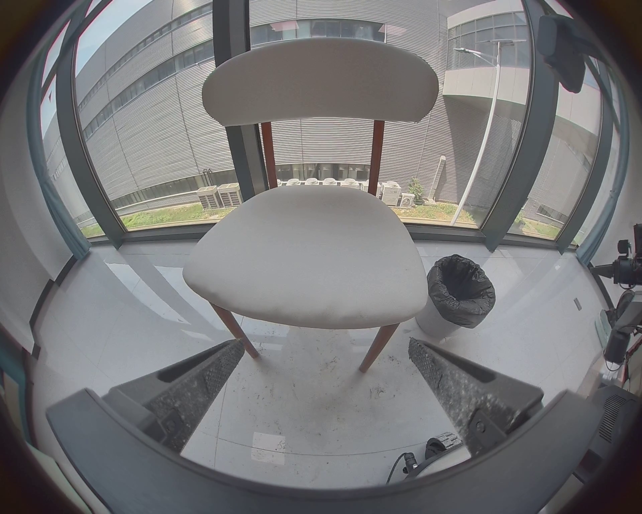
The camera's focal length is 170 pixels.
Verify: the spot at pixel (420, 267) has smaller depth from the camera than the spot at pixel (223, 375). Yes or no?
=> No
Of the spot at pixel (210, 246) and the spot at pixel (356, 345), is the latter farther from the camera? Yes or no?
=> Yes
How distant is the spot at pixel (356, 345) from the spot at pixel (420, 267)?
=> approx 435 mm
Distance of the spot at pixel (390, 404) from the lens?
=> Its depth is about 419 mm.
What is the depth value of the spot at pixel (427, 132)?
=> Approximately 628 mm.
Distance of the spot at pixel (193, 145) from the lens?
=> 621 mm from the camera.
